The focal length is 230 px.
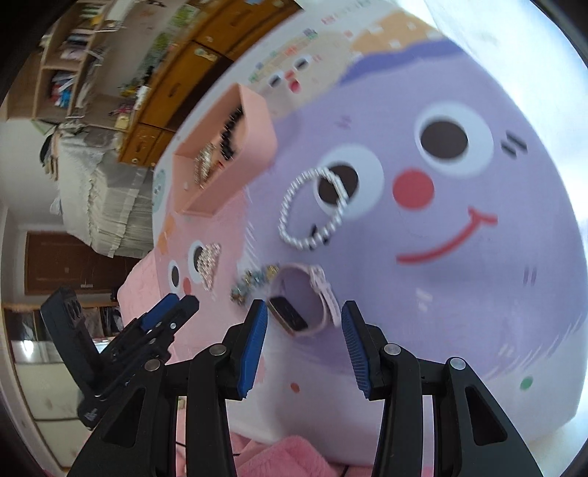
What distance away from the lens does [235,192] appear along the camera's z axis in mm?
266

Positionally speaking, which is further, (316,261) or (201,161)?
(201,161)

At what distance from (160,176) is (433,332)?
0.630 m

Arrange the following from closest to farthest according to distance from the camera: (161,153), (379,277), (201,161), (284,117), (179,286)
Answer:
(379,277)
(284,117)
(201,161)
(179,286)
(161,153)

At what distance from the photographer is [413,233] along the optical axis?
15.5cm

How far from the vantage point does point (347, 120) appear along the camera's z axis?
185mm

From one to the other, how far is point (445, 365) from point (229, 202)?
287 mm

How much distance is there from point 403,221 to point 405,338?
9.2 cm

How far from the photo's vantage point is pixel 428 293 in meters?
0.147

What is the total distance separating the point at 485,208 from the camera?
0.121 m

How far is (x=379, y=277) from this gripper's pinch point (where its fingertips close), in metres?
0.074

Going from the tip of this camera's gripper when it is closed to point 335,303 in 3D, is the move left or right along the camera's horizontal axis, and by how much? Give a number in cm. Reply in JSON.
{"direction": "right", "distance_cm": 2.6}

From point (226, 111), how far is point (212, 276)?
24.0 cm

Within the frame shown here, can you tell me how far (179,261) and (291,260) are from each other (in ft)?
0.877

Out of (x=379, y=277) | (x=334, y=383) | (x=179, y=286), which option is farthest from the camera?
(x=179, y=286)

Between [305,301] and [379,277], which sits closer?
[379,277]

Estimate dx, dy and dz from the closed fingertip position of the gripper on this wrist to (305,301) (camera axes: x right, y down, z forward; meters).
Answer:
(0.000, 0.010, 0.082)

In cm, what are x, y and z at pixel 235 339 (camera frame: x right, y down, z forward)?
(-2.8, 3.5, 8.4)

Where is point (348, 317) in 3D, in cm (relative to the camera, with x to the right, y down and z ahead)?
(2.2, 3.3, 10.9)

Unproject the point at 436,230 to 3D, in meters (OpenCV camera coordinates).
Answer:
(0.097, -0.016, 0.145)

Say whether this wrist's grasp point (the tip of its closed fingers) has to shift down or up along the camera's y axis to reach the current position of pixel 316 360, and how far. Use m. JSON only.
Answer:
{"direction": "down", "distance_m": 0.070}

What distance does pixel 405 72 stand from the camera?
0.482 feet

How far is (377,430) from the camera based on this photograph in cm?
16.1

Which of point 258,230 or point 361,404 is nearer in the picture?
point 361,404

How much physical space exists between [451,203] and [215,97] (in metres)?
0.433

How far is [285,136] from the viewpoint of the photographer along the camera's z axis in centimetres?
22.9

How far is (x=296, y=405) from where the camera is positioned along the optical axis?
0.714 ft
